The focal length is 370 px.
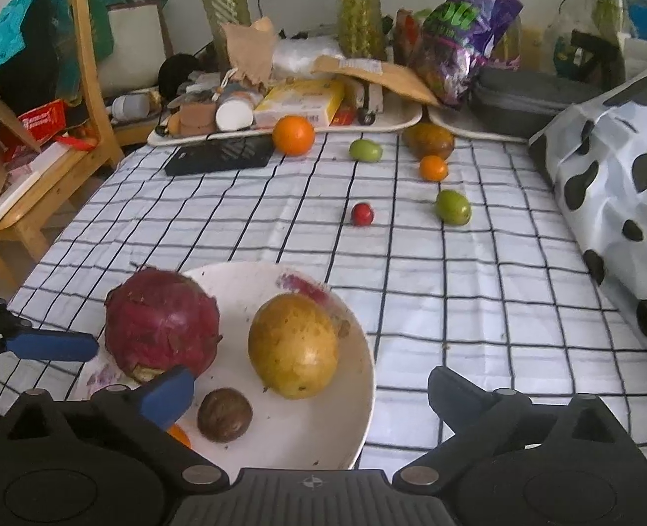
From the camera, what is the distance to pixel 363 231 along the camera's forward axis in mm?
333

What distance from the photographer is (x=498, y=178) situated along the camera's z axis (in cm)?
37.0

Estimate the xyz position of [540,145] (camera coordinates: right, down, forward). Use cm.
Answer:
(24.9, -13.7, 36.0)

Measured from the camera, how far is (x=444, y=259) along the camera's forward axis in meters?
0.298

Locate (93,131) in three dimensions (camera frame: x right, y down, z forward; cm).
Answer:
(-59.6, -35.3, 79.0)

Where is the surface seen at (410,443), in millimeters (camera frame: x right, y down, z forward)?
(52, 105, 195)

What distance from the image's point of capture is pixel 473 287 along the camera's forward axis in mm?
271

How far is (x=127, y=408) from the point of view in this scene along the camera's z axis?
0.074 meters

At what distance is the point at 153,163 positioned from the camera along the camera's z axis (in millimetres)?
492

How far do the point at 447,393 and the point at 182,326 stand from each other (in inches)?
5.93

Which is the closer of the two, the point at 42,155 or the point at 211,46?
the point at 42,155

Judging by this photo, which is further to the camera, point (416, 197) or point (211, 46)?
point (211, 46)

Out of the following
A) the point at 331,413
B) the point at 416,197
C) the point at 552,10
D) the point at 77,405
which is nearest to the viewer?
the point at 77,405

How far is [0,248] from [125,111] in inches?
21.23

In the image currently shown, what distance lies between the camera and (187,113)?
48.1 centimetres

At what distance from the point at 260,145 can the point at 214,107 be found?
0.109m

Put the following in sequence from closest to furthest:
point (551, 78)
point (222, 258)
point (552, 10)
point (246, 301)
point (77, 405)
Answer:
point (77, 405)
point (246, 301)
point (222, 258)
point (551, 78)
point (552, 10)

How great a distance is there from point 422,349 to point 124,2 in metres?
1.180

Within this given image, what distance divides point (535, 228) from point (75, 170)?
0.923m

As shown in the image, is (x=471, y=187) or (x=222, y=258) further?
(x=471, y=187)

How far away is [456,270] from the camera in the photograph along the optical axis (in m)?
0.285

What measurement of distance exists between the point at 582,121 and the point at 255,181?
1.241ft

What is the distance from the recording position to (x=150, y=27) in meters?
0.842
